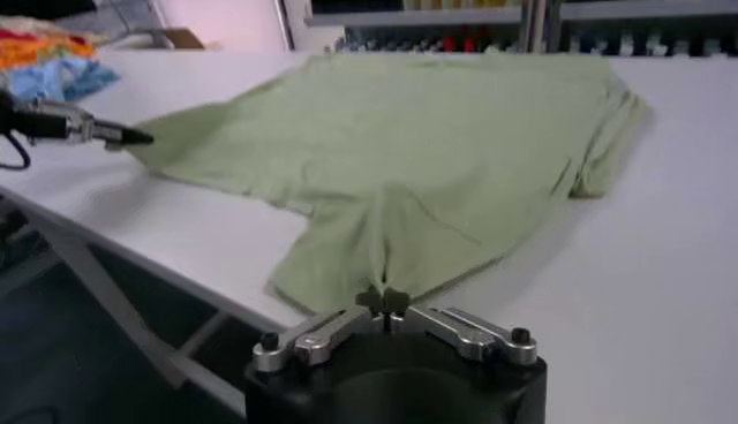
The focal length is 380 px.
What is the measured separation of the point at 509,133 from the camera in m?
0.436

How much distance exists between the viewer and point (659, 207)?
313 mm

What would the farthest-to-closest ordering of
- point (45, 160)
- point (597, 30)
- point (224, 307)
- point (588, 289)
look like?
point (597, 30) → point (45, 160) → point (224, 307) → point (588, 289)

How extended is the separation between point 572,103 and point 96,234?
57.4 cm

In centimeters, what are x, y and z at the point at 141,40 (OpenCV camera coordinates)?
(-84.2, -63.7, 137.5)

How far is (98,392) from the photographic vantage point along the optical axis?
110.7 cm

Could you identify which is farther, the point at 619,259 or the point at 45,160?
the point at 45,160

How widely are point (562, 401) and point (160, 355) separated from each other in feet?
3.614

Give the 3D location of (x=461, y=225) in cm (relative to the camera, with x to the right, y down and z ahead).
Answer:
(7.5, 0.7, 32.3)

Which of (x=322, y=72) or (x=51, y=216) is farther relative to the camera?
(x=322, y=72)

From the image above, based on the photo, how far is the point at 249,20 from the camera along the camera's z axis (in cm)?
254.0

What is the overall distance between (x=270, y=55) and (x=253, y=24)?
6.549ft

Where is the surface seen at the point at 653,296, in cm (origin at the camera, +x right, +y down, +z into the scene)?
(18.5, 5.3, 25.0)

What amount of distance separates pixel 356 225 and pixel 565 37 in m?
1.360

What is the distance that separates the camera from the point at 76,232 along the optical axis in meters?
0.446

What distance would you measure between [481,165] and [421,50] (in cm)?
124.7

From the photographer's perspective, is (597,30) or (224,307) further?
(597,30)

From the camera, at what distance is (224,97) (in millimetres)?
698

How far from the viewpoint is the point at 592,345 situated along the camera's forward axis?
0.231 metres

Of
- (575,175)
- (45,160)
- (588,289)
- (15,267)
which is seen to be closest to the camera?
(588,289)

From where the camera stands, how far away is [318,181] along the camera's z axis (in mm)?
407

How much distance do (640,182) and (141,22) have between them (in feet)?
12.077

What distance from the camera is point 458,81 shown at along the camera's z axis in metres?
0.581
